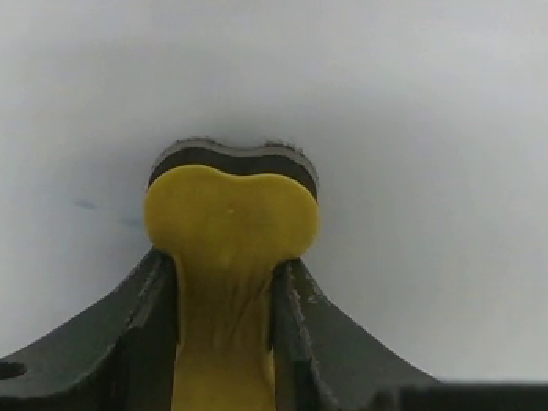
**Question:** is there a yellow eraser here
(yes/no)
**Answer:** Yes.

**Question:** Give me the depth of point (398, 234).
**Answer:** 156mm.

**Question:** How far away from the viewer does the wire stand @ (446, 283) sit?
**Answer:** Can't see any wire stand.

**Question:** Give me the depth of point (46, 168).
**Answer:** 143mm.

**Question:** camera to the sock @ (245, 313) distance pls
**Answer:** Not in the image.

